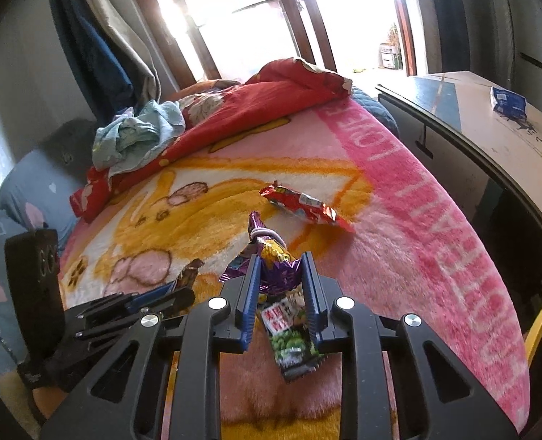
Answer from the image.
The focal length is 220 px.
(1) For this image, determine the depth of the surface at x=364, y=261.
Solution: About 17 centimetres
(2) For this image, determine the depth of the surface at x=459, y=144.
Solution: About 41 centimetres
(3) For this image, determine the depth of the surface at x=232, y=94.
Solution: About 44 centimetres
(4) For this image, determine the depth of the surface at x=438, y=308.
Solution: About 12 centimetres
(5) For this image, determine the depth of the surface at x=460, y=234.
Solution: About 15 centimetres
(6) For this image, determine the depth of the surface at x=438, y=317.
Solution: About 12 centimetres
